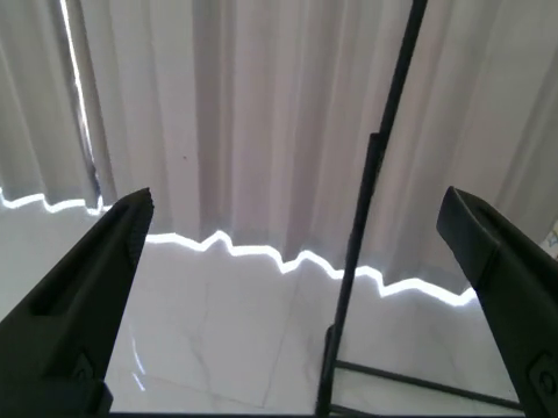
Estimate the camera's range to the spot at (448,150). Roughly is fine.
Roughly 1.18 metres.
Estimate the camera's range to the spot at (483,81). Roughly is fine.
Roughly 1.07 metres.
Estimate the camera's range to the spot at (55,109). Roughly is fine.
Roughly 1.43 metres.
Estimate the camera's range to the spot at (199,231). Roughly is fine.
Roughly 1.51 metres.
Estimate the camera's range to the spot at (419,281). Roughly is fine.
Roughly 1.41 metres.
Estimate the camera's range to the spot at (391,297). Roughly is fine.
Roughly 1.36 metres.
